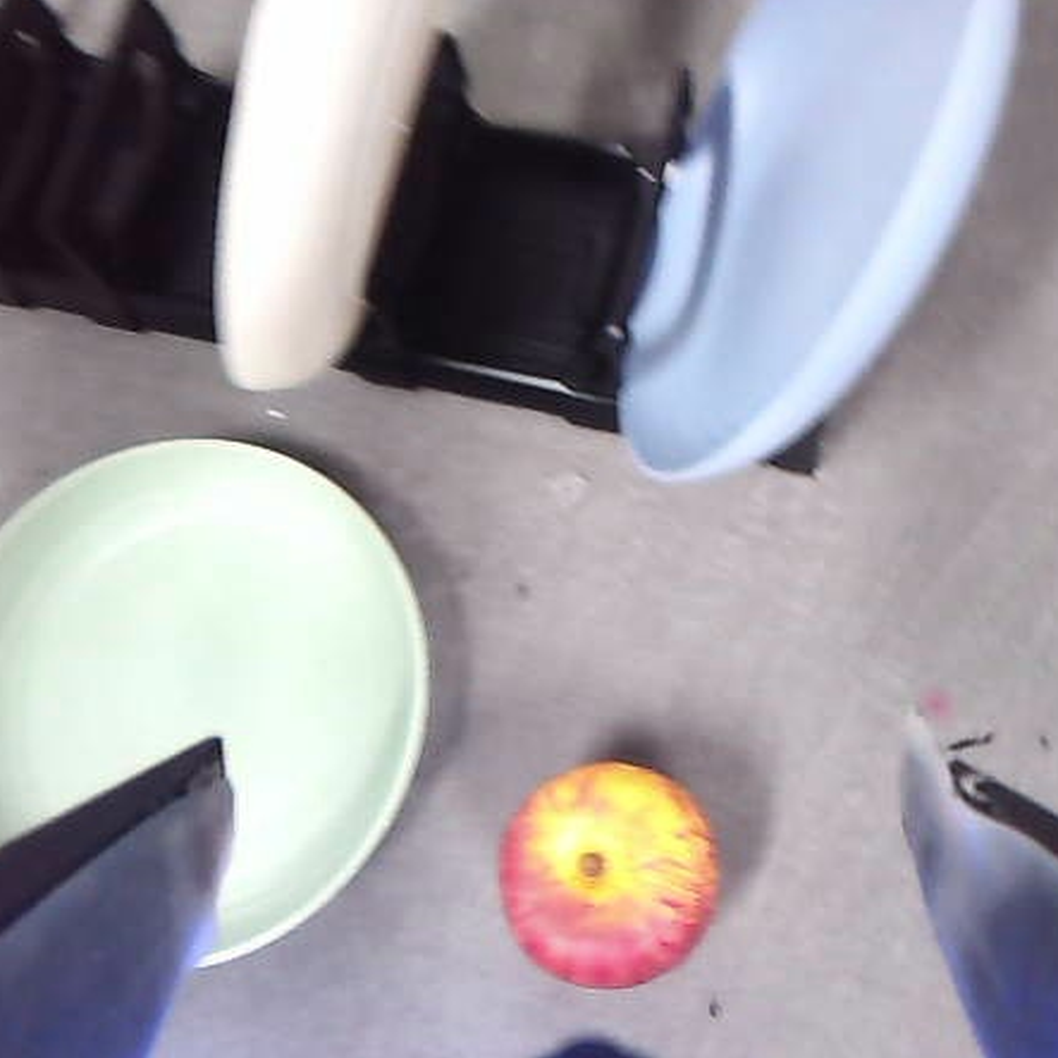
Operator: what is distance between the apple near (610, 870) and the green plate near (173, 660)
Robot: 207 millimeters
Operator: Before I do anything, I need to know how wide the apple is.
Robot: 69 millimeters
Operator: What's the depth of the apple in this frame?
Robot: 333 millimeters
